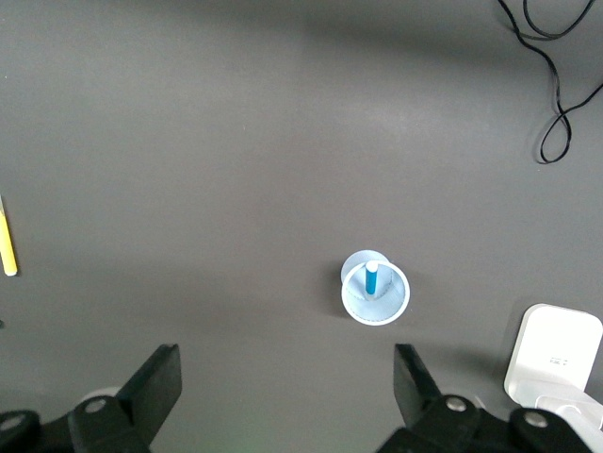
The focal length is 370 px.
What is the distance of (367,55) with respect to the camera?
53.4 cm

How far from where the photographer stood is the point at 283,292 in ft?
1.94

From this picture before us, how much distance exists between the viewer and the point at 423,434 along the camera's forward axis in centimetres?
8.9

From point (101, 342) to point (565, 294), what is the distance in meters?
0.77

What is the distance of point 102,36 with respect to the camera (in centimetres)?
54.4

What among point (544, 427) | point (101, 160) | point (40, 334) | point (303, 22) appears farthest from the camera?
point (40, 334)

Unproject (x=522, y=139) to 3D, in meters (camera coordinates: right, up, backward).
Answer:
(0.327, 0.133, -0.542)

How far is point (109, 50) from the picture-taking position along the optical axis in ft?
1.79

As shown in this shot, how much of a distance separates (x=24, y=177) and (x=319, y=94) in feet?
1.60

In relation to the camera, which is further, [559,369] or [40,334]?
[40,334]

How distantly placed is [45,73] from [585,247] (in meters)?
0.88

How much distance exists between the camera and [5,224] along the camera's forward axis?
58.8cm

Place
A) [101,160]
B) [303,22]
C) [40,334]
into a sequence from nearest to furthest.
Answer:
[303,22], [101,160], [40,334]

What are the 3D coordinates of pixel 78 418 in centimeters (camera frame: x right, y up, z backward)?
(-6.4, -5.4, -10.2)

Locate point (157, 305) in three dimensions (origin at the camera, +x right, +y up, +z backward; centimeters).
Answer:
(-24.2, -12.8, -60.2)

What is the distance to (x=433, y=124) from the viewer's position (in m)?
0.54

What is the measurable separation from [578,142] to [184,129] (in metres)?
0.59

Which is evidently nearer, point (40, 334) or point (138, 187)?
point (138, 187)

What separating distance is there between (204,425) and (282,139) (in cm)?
50.3

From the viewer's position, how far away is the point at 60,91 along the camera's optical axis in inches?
21.97

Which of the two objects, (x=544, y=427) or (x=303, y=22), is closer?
(x=544, y=427)

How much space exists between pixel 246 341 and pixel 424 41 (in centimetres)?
54.0

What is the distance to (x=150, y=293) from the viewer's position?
0.60 metres
